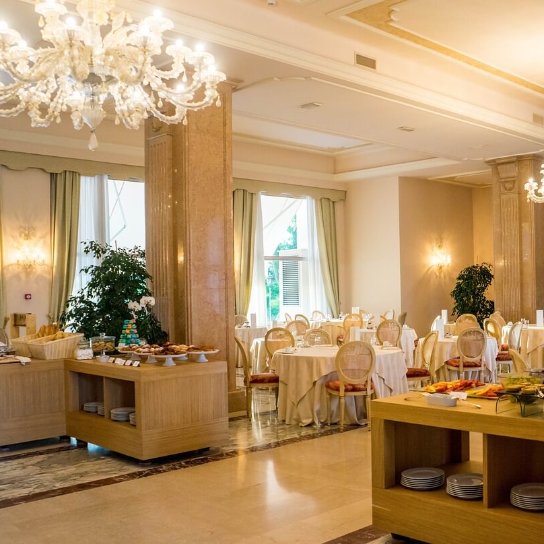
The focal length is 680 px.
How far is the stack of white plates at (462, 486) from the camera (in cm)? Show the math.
Endpoints: (445, 486), (483, 486)
True size: about 21.7 cm
Size in the image = 483 - 445 = 38 px
Distance = focal length * true size / size in the image = 680 * 21.7 / 38 = 388.3 cm
